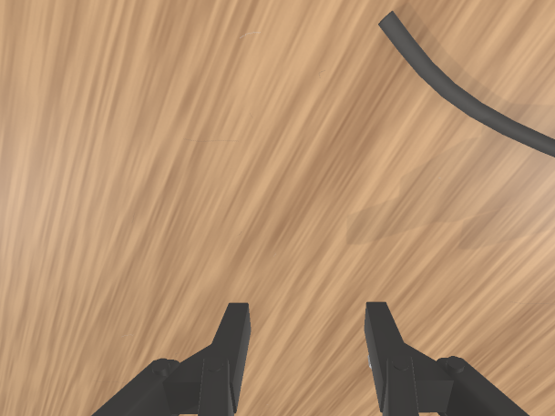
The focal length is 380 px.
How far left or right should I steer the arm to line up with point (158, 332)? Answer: Maybe 7.4 cm left.
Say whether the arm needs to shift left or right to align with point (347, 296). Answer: For point (347, 296), it's right.
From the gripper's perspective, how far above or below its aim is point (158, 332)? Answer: 4.4 cm down in the tool frame.
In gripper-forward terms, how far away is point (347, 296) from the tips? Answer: I'd say 3.2 cm.
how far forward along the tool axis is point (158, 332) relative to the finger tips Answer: It's 3.7 cm.
